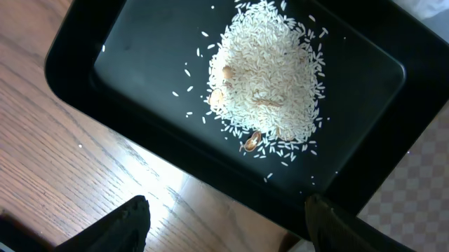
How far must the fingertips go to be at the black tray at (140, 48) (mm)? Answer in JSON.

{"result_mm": 163}

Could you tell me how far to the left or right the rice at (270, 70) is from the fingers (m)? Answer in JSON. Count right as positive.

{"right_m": 0.039}

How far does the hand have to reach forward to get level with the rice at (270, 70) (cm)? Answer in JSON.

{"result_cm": 12.9}

